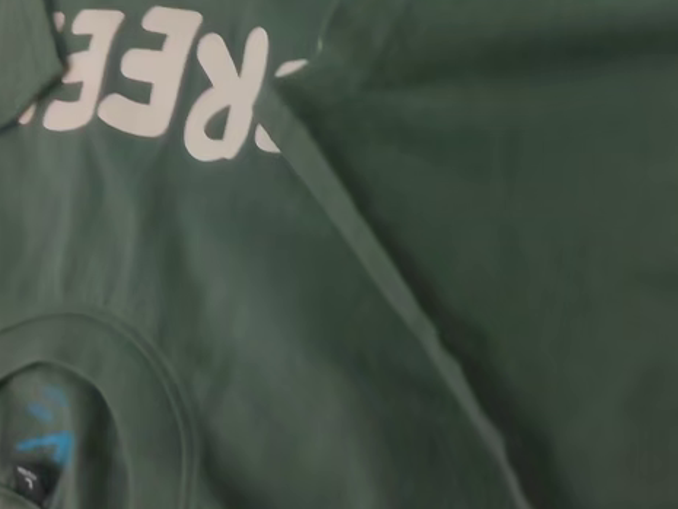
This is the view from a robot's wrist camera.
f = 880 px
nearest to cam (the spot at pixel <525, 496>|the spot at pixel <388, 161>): spot at pixel <525, 496>
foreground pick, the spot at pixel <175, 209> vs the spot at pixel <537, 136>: spot at pixel <537, 136>
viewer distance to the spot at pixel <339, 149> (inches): 11.5
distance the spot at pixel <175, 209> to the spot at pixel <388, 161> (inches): 3.5
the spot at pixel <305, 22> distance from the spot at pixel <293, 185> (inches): 2.5
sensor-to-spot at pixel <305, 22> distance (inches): 12.5
